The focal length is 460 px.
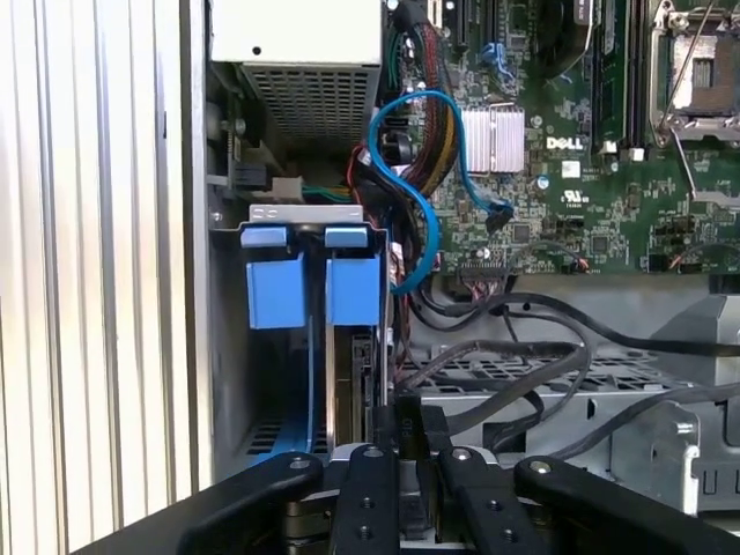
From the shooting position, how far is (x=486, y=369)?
0.288 m

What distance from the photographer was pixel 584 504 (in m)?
0.092

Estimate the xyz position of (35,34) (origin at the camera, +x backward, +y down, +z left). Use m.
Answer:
(-0.314, -0.172, 0.233)

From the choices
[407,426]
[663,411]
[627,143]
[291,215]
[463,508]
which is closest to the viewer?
[463,508]

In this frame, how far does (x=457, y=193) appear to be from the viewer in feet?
1.036

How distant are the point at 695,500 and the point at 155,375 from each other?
32.9 centimetres

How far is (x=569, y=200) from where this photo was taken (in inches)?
12.65

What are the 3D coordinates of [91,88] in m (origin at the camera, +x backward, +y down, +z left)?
(-0.318, -0.137, 0.197)

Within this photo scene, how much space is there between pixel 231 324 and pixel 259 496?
12.4 cm

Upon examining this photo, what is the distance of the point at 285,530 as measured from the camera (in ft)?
0.338

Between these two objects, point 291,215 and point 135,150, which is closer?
point 291,215

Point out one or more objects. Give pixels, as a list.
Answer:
- blue wire (431, 232)

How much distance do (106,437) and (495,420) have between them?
28.2 centimetres

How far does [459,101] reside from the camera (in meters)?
0.312

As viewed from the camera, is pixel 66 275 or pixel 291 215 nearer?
pixel 291 215

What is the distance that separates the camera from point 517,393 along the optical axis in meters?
0.234

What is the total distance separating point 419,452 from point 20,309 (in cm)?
33.0

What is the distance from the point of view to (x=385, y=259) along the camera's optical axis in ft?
0.594
